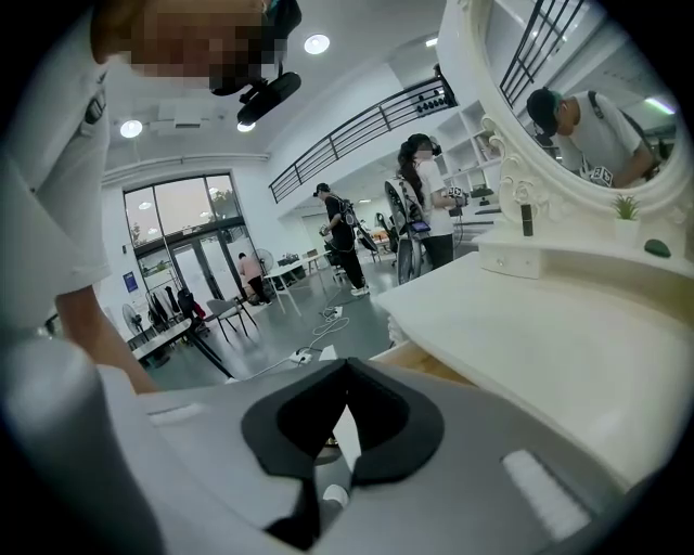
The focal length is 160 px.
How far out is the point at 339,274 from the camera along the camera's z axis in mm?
3419

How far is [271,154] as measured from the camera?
4580 millimetres

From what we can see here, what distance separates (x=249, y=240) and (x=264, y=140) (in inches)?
130.44

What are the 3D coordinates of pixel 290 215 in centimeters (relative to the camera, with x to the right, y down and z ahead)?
(-204.3, -227.9, 564.3)

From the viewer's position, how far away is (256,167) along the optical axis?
470.3cm

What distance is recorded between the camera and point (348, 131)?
315.5cm

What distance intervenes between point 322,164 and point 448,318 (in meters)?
4.803

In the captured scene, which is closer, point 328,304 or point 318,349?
point 318,349

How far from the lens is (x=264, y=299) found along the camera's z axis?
3.772 m

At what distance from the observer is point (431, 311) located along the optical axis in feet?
1.061

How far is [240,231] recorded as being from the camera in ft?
14.970

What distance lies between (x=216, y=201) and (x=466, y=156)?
6.023 m

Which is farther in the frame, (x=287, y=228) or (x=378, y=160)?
(x=287, y=228)

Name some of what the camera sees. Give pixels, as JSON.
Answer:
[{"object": "tabletop", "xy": [563, 336]}]

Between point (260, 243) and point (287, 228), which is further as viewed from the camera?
point (287, 228)

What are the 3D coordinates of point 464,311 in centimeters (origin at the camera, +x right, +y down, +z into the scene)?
(23.5, 6.8, 27.9)

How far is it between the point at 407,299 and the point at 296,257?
504.9 centimetres

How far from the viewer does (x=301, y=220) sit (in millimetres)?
5857
